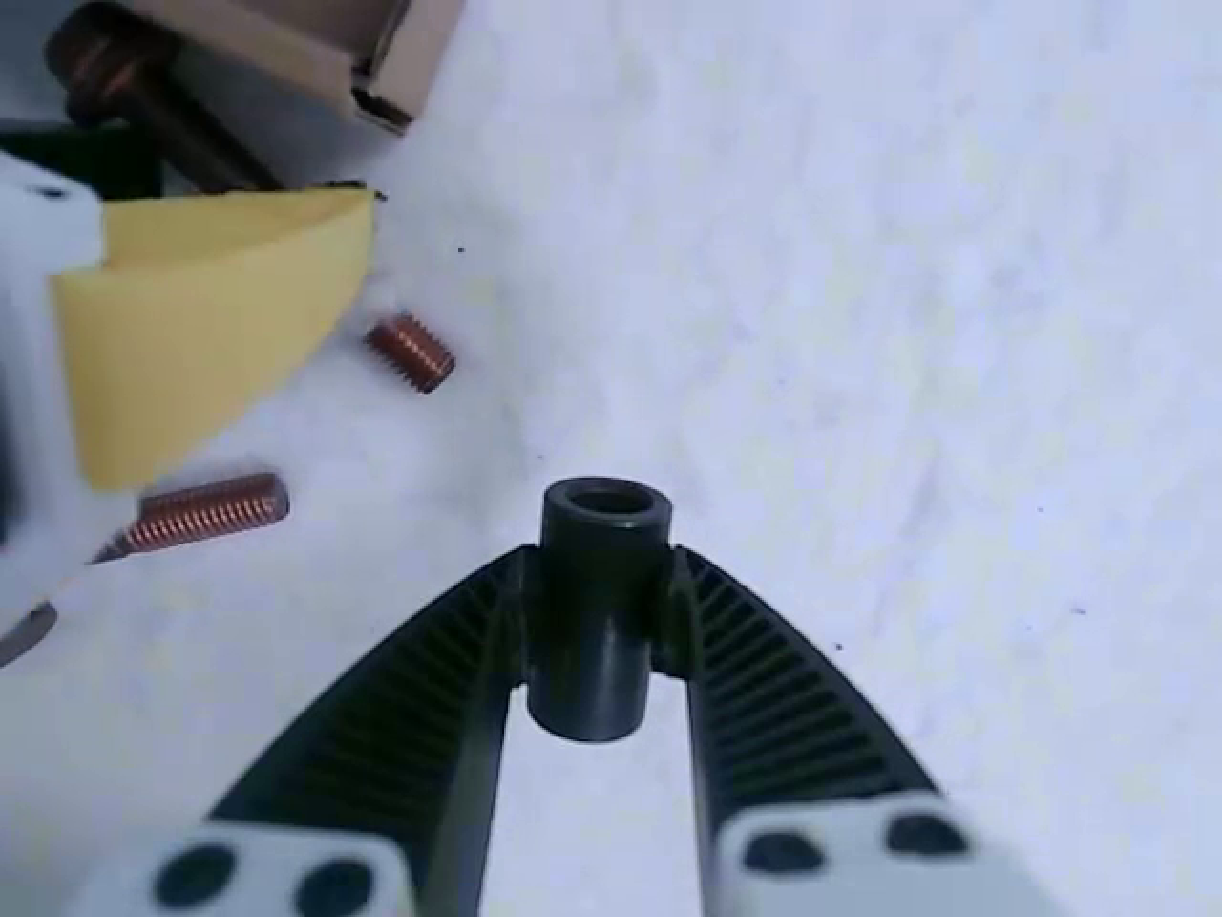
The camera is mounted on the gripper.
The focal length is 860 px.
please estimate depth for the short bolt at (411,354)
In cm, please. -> Estimated at 14.8 cm.
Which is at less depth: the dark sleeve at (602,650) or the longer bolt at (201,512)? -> Looks like the dark sleeve.
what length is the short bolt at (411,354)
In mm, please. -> Roughly 14 mm.
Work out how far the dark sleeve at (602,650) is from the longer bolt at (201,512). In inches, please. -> The distance is about 3.1 in.
